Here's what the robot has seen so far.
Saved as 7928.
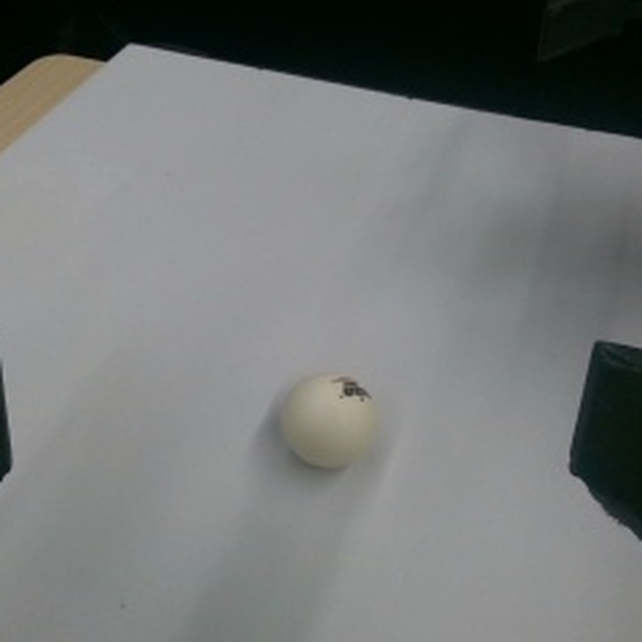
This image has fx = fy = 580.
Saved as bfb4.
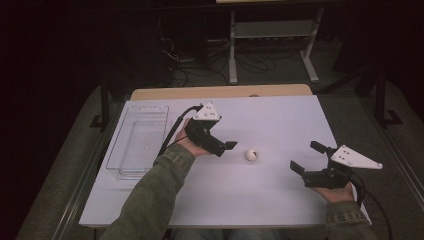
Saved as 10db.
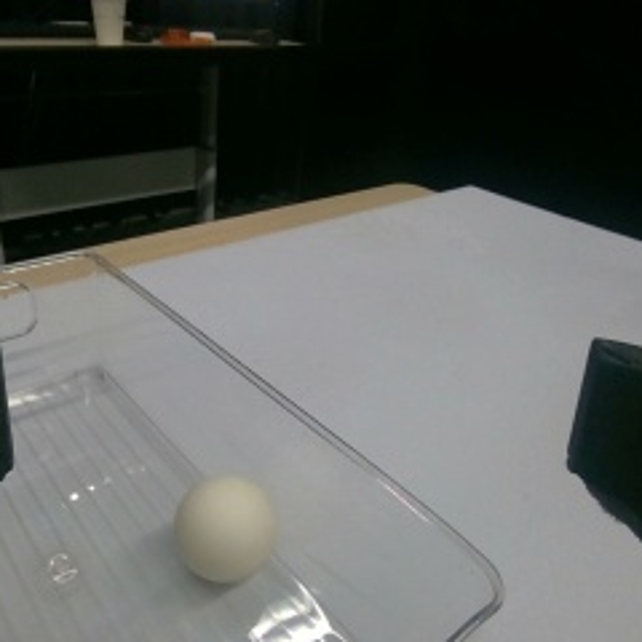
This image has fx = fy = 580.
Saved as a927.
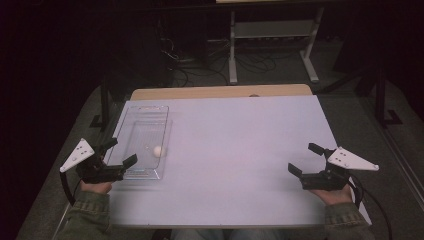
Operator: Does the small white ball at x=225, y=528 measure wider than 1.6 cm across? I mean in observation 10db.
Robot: yep
